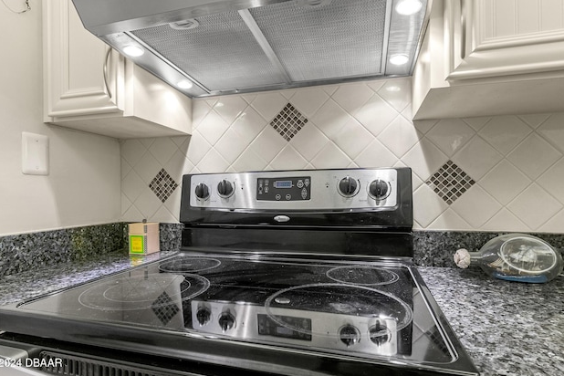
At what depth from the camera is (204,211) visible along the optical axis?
48.3 inches

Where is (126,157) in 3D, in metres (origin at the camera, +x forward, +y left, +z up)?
(1.45, 0.71, 0.14)

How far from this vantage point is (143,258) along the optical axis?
1.20m

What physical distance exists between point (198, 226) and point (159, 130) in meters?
0.41

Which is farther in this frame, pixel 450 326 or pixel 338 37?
pixel 338 37

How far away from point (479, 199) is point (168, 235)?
1.19 m

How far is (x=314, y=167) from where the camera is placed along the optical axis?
47.5 inches

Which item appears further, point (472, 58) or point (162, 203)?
point (162, 203)

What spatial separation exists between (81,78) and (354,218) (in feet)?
3.32

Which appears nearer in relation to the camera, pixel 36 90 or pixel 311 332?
pixel 311 332

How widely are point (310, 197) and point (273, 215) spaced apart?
0.15 meters

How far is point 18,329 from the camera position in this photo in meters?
0.62

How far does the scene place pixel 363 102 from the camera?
45.8 inches

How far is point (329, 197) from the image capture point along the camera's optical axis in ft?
3.56

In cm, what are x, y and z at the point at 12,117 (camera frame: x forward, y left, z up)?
(101, 86, 23)

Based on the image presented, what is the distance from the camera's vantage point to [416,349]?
468mm

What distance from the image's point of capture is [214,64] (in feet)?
3.46

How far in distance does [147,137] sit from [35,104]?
41 cm

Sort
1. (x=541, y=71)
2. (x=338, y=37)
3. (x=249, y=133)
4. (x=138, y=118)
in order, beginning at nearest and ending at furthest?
(x=541, y=71) → (x=338, y=37) → (x=138, y=118) → (x=249, y=133)

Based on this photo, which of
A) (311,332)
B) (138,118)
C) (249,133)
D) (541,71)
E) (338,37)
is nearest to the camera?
(311,332)

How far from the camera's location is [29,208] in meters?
1.06

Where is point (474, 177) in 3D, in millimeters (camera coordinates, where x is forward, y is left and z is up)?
(1063, -638, 35)

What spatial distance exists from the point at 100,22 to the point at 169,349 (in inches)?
30.8
